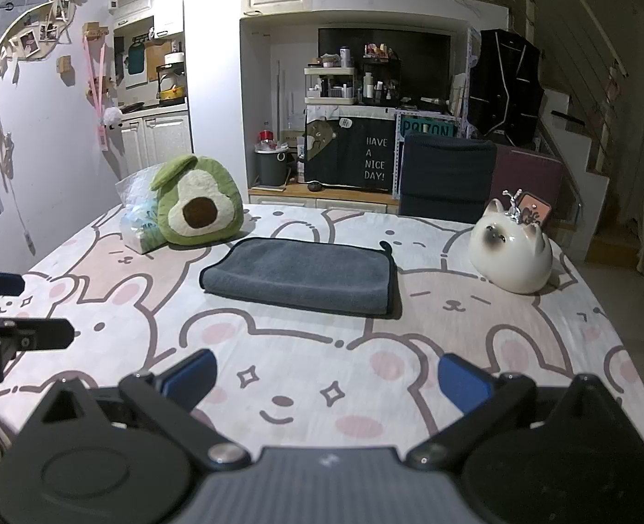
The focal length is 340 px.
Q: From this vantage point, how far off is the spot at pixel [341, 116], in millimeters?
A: Maybe 2124 mm.
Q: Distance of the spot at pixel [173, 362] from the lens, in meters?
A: 0.398 m.
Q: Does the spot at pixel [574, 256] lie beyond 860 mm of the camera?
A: yes
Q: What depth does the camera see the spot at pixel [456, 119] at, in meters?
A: Somewhere near 1.900 m.
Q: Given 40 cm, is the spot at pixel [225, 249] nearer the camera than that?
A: no
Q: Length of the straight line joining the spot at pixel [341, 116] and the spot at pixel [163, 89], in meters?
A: I'd say 1.493 m.
